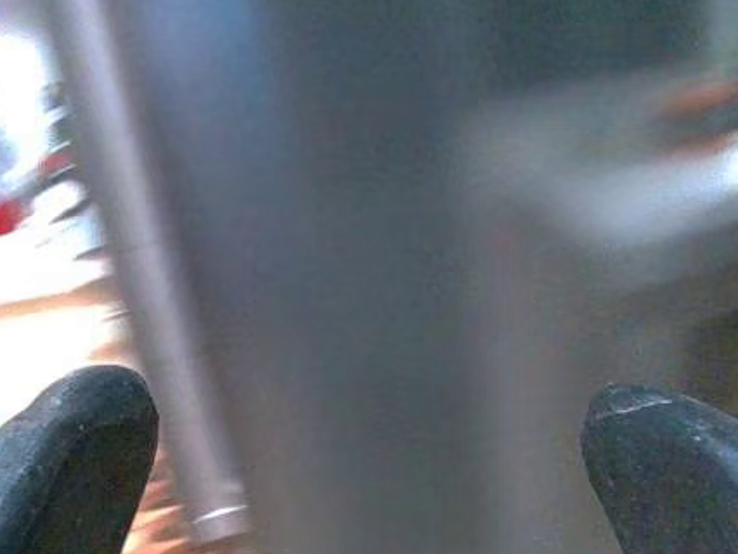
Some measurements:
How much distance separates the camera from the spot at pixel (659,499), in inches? 3.3 inches
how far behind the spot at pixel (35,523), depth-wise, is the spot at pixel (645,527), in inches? 0.9 inches
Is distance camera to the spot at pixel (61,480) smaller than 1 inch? nope
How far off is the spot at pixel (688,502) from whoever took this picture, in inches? 3.0 inches
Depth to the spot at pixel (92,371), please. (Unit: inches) 3.5 inches
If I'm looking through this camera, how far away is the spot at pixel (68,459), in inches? 2.8 inches
